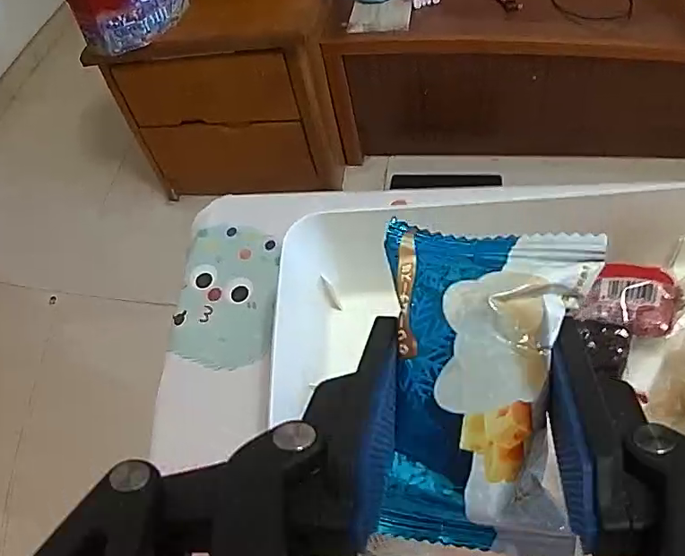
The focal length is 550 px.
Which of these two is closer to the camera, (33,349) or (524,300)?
(524,300)

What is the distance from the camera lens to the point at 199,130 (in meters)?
1.124

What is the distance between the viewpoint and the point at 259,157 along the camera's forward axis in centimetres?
116.9

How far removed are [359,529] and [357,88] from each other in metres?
1.146

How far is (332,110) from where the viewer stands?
1.133m

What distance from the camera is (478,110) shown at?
1.129m

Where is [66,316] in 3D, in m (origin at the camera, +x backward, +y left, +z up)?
(-1.247, 0.689, -0.115)

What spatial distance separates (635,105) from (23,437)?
1574mm

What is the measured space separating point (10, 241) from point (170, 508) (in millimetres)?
1664

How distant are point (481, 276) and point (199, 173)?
1.222 meters

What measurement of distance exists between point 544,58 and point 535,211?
82.8cm

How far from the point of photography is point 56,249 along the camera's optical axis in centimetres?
136.9

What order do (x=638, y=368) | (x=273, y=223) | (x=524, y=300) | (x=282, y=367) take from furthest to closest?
(x=273, y=223) → (x=638, y=368) → (x=282, y=367) → (x=524, y=300)

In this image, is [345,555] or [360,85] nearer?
[345,555]

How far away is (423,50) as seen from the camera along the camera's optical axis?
100.4cm

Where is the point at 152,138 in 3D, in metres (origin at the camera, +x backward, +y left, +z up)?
(-1.169, 0.438, 0.295)

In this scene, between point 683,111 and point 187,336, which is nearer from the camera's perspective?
point 187,336

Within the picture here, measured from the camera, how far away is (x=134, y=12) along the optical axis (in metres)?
0.869

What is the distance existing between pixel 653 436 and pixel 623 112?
3.887 ft

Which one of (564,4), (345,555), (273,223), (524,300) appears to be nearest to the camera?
(345,555)

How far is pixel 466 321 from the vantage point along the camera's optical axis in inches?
4.09

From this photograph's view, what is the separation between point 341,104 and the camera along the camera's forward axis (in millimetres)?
1147

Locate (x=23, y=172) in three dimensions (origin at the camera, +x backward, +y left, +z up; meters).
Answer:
(-1.578, 1.069, 0.292)
